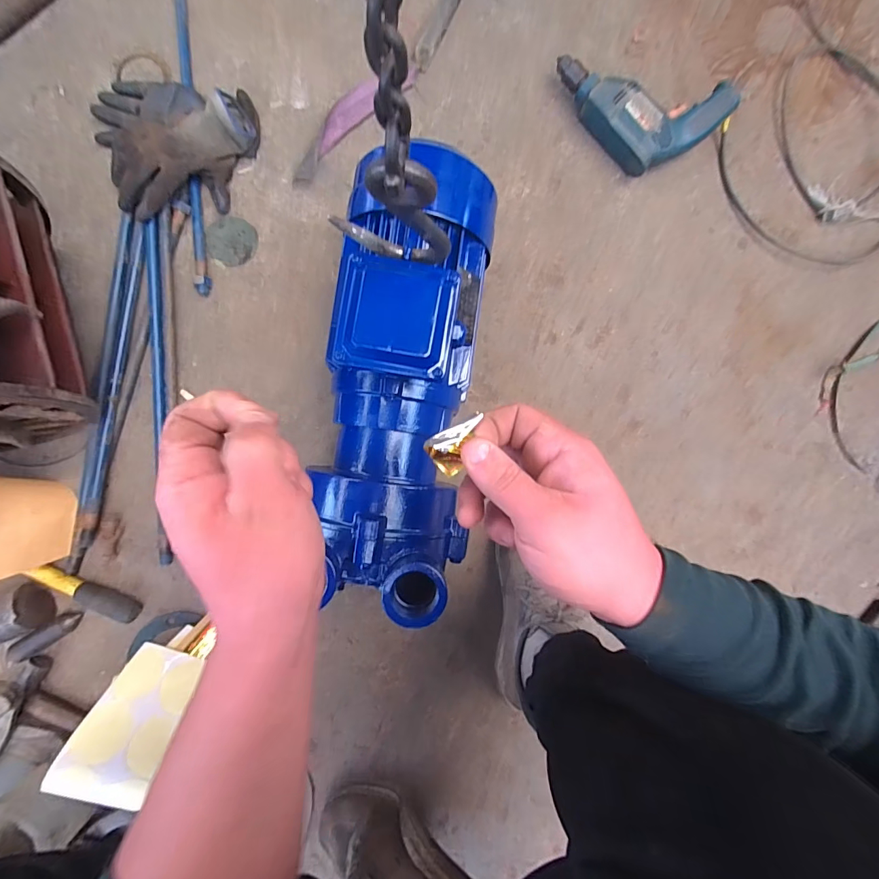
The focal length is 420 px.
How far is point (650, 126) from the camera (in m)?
0.613
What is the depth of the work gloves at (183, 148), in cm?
60.8
